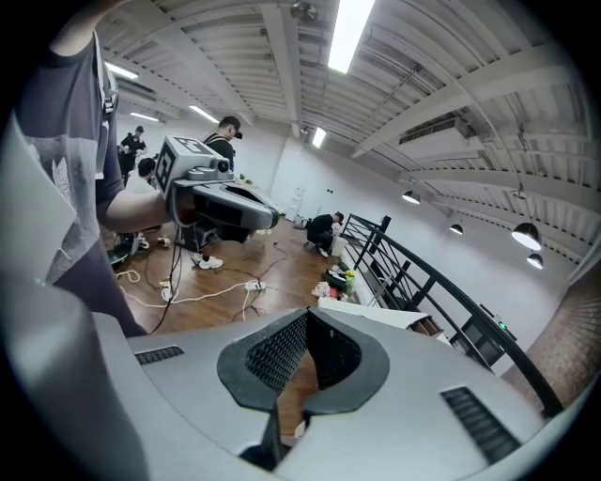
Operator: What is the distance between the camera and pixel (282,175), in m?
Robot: 4.326 m
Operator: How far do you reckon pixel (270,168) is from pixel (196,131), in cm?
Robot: 313.9 cm
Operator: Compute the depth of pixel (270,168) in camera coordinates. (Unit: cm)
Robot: 433.6 cm
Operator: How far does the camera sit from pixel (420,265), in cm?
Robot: 121.5 cm
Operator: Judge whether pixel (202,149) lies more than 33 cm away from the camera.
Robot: no
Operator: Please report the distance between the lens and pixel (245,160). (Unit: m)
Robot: 4.198 m
